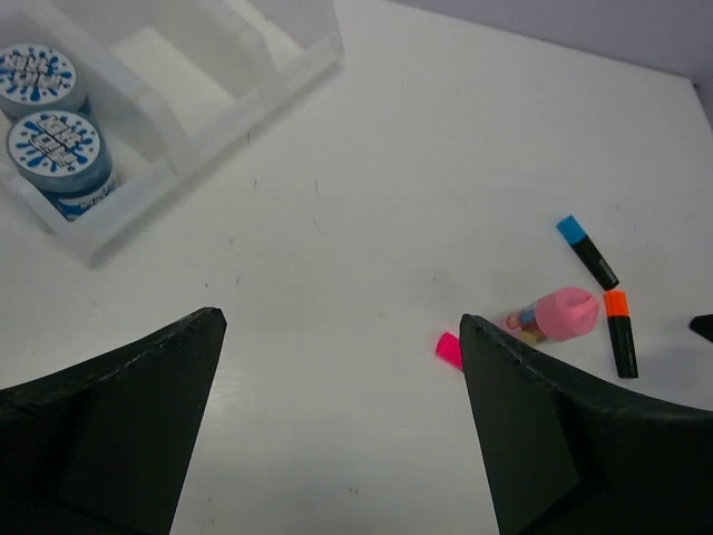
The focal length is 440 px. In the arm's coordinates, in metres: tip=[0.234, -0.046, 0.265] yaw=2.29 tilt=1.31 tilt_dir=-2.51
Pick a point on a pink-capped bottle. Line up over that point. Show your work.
Pink-capped bottle: pixel (565, 314)
Where the gripper would land: (253, 403)
Offset right in the image ≈ 0.229 m
Offset up in the image ≈ 0.065 m
Image right, in the arm's axes = (cos(yaw), sin(yaw)) = (cos(2.29), sin(2.29)) = (-0.659, 0.752)
Image up, in the arm's axes = (-sin(yaw), cos(yaw)) = (-0.752, -0.659)
Move = offset right · image right + offset up · image up = 0.229 · (-0.659, 0.752) + 0.065 · (-0.752, -0.659) = (-0.200, 0.129) m
New position = tip + move = (0.234, -0.046) + (-0.200, 0.129) = (0.034, 0.083) m
Distance to move = √((-0.200)² + 0.129²) = 0.238 m
Lined up before the move (within 0.02 m)? 0.238 ≥ 0.02, so no
